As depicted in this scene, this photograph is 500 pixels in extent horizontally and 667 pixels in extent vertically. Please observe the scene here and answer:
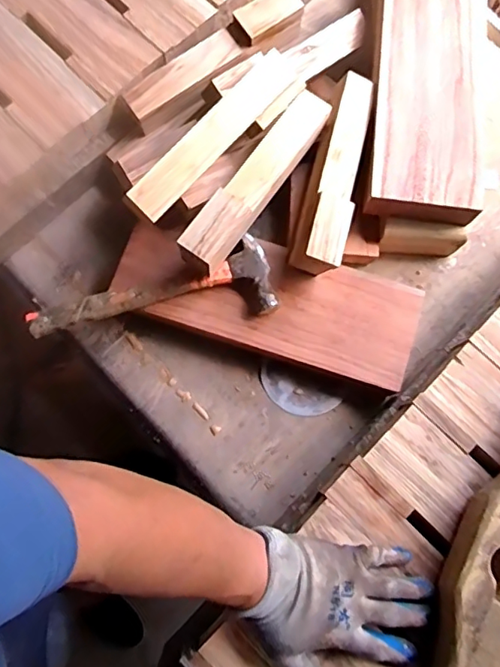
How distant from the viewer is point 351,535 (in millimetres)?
564

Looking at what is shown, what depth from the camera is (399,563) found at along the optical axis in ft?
1.79

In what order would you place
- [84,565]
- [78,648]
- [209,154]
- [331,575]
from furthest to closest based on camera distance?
[78,648] → [209,154] → [331,575] → [84,565]

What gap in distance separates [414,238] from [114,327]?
0.41 meters

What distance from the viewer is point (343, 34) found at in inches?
28.05

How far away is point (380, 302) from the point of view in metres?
0.66

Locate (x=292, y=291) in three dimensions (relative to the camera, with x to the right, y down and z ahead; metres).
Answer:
(0.053, -0.053, 0.663)

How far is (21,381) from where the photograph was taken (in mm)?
1248

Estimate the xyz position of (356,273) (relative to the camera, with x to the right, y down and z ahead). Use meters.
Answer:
(0.135, -0.076, 0.675)

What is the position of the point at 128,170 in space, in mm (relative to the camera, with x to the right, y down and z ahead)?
(-149, -199, 649)

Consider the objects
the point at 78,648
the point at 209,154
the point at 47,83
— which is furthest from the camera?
the point at 78,648

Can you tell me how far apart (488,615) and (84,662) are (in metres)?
1.06

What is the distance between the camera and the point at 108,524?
30.1 centimetres

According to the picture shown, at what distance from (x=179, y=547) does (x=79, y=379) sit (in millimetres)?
961

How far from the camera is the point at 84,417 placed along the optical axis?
1237 millimetres

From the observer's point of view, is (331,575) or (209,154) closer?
(331,575)

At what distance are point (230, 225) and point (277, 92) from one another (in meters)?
0.18

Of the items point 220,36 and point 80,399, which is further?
point 80,399

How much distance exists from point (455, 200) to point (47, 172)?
50.2 centimetres

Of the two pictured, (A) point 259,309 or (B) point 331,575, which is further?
(A) point 259,309

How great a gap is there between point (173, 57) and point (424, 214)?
37.7cm

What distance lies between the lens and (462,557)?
524mm

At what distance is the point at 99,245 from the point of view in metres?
0.72
